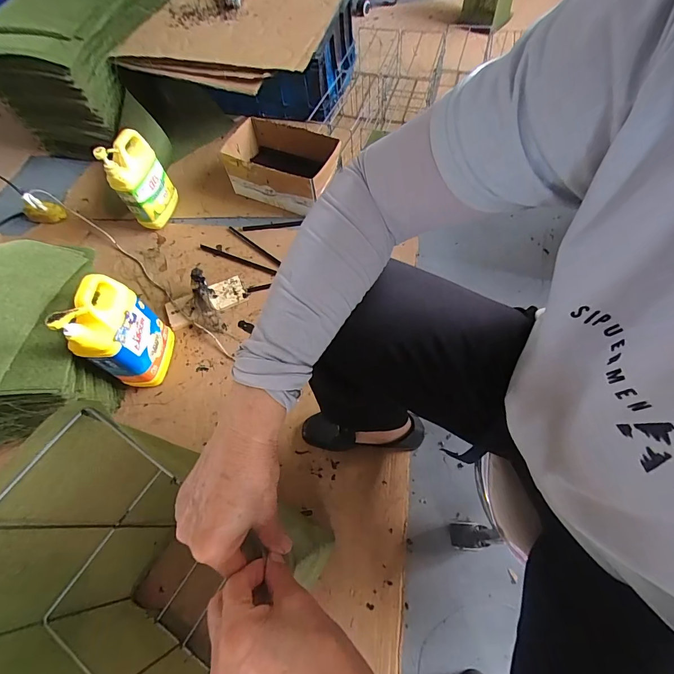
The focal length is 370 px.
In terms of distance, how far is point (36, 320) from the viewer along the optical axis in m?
0.676

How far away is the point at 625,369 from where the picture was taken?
0.220 meters

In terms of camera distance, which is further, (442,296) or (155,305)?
(155,305)

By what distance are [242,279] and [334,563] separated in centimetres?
67.2

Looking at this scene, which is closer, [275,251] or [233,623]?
[233,623]

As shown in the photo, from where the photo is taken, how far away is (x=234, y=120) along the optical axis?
3.741 feet

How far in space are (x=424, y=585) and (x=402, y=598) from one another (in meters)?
0.043

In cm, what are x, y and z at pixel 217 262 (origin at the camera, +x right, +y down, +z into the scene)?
(-31.6, -19.6, 96.8)

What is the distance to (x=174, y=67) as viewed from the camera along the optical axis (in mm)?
980

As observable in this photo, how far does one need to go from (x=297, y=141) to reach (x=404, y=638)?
113.1 cm

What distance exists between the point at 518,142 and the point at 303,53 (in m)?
0.986

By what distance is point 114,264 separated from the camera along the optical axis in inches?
38.94

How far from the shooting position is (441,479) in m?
0.698

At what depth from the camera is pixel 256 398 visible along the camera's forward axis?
0.264m

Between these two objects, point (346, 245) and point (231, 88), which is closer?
point (346, 245)

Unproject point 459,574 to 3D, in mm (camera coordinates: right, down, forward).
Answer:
(212, 412, 634)

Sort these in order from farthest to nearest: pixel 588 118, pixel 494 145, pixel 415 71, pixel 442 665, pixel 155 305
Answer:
pixel 415 71, pixel 155 305, pixel 442 665, pixel 494 145, pixel 588 118

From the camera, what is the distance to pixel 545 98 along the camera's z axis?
18.9cm

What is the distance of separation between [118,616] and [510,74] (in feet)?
2.792

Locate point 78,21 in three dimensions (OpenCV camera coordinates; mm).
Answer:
(-664, -811, 939)

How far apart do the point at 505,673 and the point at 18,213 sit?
1571 mm

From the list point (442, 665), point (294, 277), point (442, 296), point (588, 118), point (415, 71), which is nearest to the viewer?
point (588, 118)

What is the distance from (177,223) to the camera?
1040 millimetres
